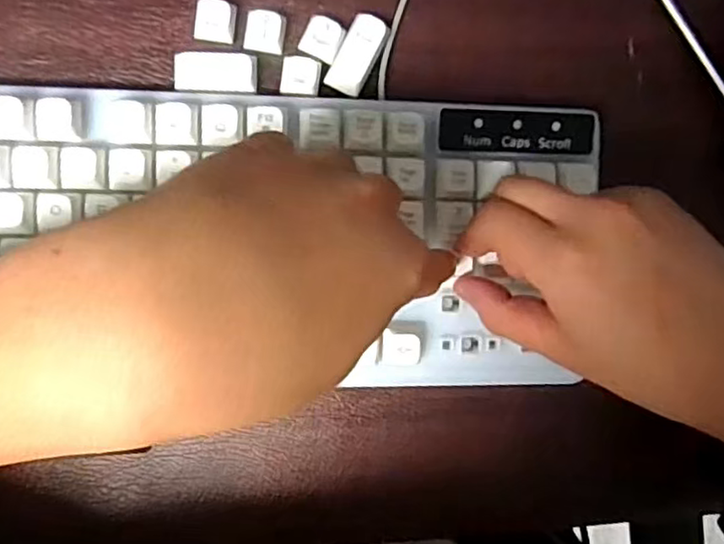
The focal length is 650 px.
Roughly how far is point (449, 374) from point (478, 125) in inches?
4.46

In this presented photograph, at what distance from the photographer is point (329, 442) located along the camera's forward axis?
30.7cm

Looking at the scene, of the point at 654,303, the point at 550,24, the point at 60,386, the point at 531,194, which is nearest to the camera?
the point at 60,386

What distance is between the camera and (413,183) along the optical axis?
0.933ft

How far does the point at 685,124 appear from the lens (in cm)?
32.3

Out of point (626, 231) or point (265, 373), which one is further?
point (626, 231)

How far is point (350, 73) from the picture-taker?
0.967ft

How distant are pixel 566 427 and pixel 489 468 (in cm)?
4.4

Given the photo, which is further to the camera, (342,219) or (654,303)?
(654,303)

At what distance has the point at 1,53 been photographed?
289 millimetres

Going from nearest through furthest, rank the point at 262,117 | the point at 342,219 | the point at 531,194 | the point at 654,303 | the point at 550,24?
the point at 342,219, the point at 654,303, the point at 531,194, the point at 262,117, the point at 550,24

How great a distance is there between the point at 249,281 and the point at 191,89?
170 mm

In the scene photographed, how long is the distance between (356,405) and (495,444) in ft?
0.239

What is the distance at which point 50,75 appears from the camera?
29.3 centimetres

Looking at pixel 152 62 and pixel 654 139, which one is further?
pixel 654 139

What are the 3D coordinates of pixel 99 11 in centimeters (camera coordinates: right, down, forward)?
(-11.9, -11.8, 29.4)

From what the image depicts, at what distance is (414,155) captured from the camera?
284 millimetres

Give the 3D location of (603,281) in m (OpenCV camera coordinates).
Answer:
(0.082, 0.003, 0.221)

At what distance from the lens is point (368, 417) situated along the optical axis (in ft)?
1.014

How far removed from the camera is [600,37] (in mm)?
321

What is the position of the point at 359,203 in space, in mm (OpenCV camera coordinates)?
(-1, -19, 183)

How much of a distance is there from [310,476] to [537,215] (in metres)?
0.162

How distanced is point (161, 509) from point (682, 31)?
1.113 ft
